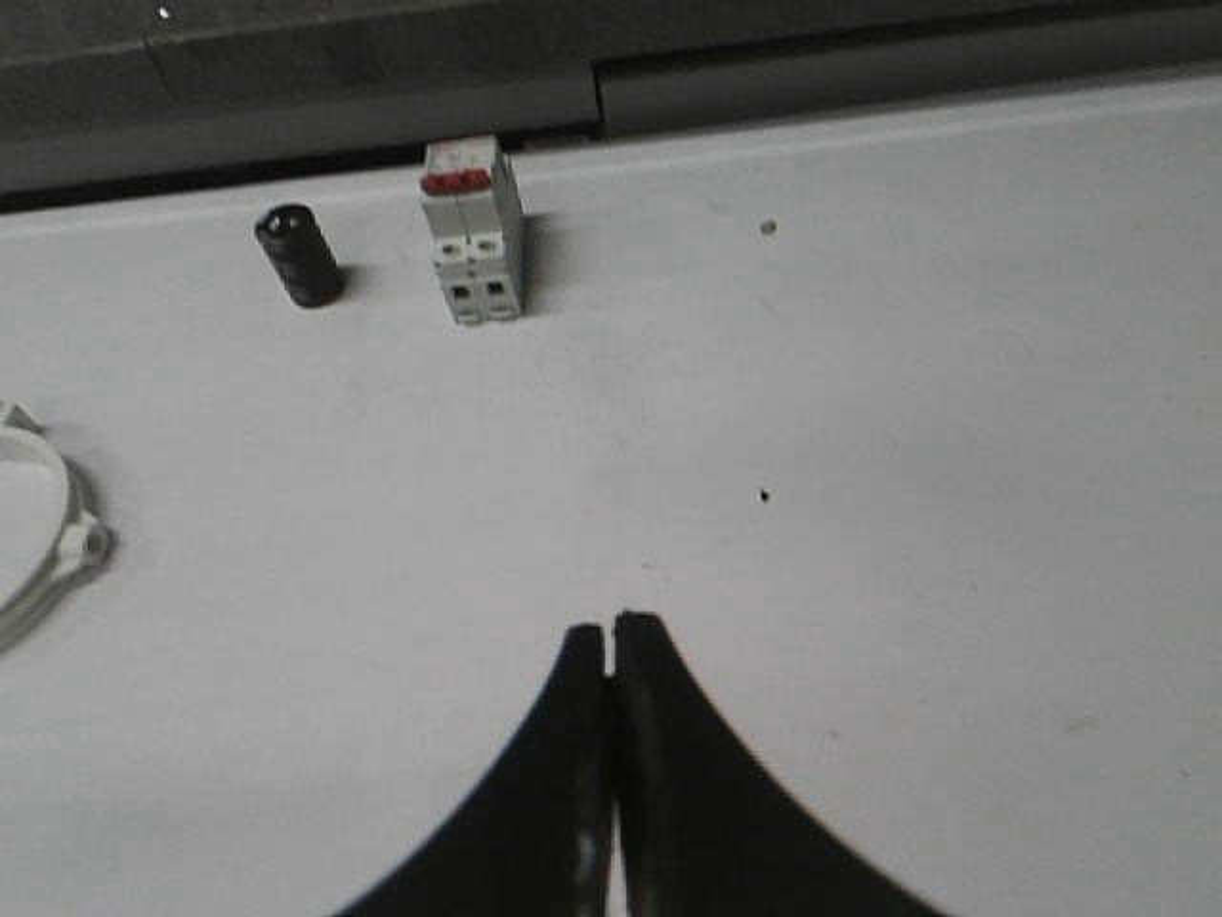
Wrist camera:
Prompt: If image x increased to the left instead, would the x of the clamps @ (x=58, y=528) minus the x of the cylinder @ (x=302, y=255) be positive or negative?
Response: positive

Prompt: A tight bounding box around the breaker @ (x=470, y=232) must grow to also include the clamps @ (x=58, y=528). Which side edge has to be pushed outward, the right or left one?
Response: left

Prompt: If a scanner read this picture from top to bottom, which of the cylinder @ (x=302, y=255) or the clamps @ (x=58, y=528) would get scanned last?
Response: the clamps

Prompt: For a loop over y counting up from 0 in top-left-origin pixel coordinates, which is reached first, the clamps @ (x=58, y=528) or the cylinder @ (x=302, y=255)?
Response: the cylinder

